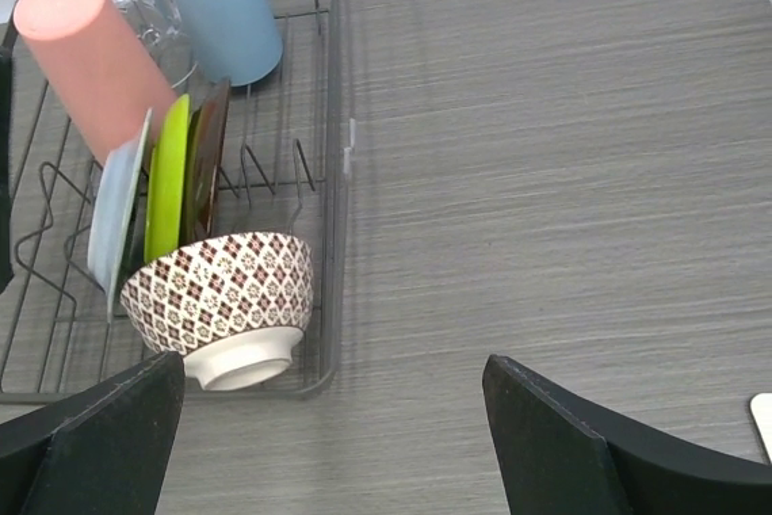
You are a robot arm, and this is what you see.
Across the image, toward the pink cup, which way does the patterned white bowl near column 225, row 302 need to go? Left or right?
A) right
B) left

B)

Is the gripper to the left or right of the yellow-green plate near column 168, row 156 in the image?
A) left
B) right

B)

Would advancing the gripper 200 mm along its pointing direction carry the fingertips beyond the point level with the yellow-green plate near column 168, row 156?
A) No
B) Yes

B)

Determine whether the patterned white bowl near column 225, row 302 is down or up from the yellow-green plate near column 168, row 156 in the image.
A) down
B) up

A)

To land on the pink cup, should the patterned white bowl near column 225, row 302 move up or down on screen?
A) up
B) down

A)

